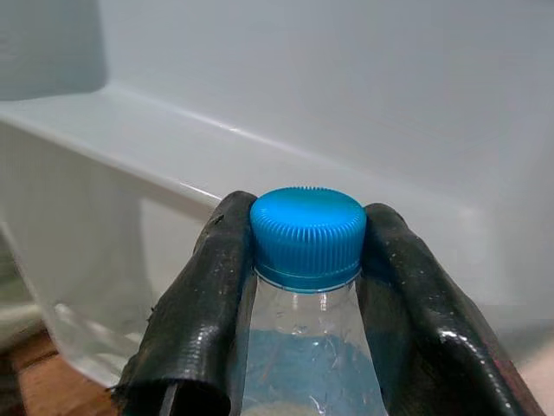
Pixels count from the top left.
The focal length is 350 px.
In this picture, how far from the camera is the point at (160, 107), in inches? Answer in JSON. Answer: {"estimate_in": 9.4}
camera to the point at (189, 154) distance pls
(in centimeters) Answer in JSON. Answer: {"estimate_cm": 20.4}
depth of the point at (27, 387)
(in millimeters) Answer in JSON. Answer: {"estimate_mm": 484}
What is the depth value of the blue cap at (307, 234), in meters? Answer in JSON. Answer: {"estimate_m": 0.076}
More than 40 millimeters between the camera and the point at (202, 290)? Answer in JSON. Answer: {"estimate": true}
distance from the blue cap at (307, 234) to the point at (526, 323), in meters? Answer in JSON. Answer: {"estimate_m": 0.123}
